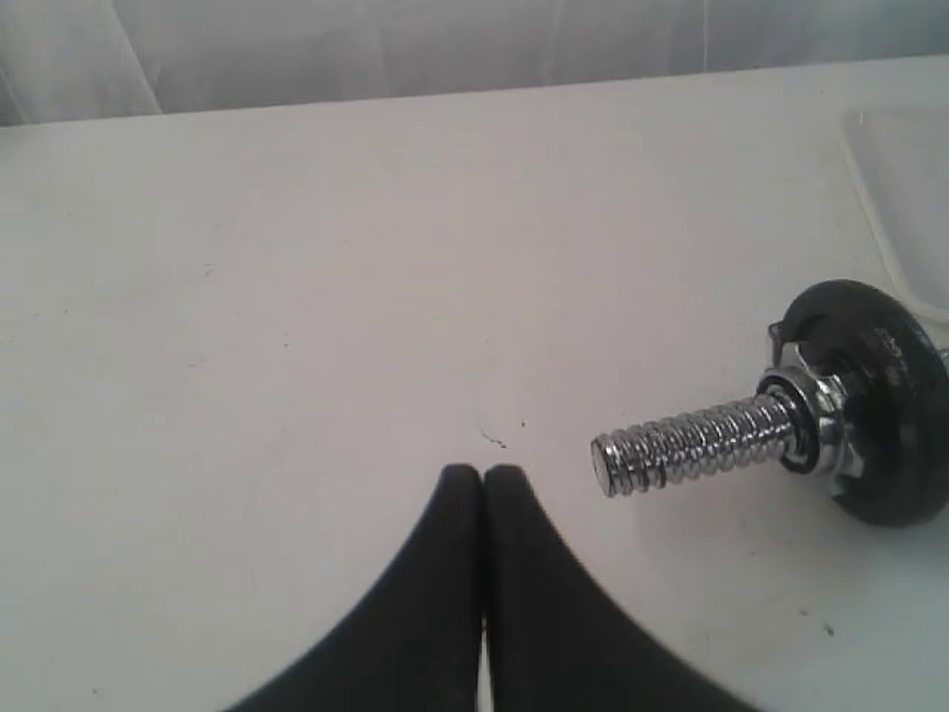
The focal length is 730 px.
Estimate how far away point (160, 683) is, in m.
0.26
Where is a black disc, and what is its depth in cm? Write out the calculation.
Pixel: (851, 330)
Opposite edges: (838, 280), (921, 521)
Apparent size = sqrt((921 - 838)**2 + (521 - 280)**2) = 255 px
True size ~ 8.6 cm
Distance = focal length * true size / apparent size = 730 * 8.6 / 255 = 24.6 cm
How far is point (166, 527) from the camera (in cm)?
31.6
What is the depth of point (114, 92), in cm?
79.9
